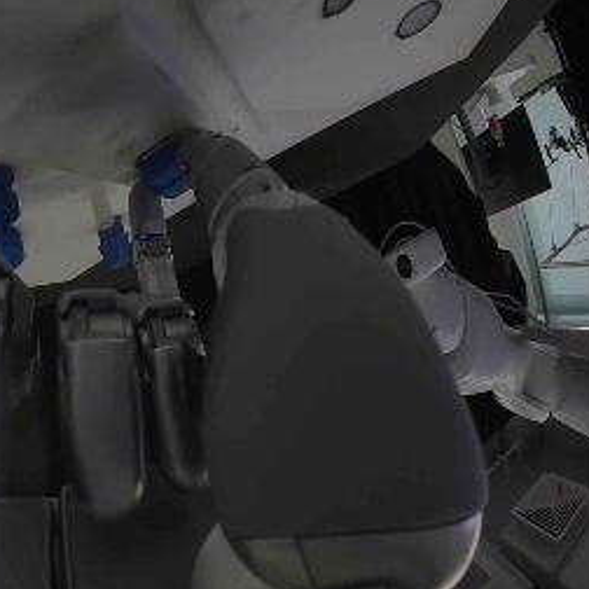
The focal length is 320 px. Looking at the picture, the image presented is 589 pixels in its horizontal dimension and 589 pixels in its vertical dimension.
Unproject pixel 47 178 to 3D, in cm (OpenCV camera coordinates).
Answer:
(-9.6, -3.6, 9.5)

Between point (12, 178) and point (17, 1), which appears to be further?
point (12, 178)

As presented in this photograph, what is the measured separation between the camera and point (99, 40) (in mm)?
57

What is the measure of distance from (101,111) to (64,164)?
0.095 ft

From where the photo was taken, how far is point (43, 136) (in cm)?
7.2

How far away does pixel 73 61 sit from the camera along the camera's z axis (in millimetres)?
57

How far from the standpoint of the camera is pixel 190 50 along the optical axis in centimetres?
8.0

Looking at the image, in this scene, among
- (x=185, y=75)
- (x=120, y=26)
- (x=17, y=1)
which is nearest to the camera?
(x=17, y=1)

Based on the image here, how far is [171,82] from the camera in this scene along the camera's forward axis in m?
0.085

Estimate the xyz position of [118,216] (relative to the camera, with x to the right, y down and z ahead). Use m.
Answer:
(-0.106, -0.038, 0.168)

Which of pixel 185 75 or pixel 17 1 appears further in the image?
pixel 185 75

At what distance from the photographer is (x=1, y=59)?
4.2 cm

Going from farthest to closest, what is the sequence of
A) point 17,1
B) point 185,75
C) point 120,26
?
point 185,75
point 120,26
point 17,1

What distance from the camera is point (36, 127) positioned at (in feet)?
0.222

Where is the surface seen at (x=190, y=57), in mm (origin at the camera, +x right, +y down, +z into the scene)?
(-30, -59, 83)

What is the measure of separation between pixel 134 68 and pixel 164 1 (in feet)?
0.063

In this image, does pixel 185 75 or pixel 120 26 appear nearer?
pixel 120 26

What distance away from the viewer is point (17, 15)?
37 millimetres

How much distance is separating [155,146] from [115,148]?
0.017 metres

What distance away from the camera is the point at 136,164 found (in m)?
0.116

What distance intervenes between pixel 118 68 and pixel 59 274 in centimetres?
22.7

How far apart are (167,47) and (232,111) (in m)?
0.053
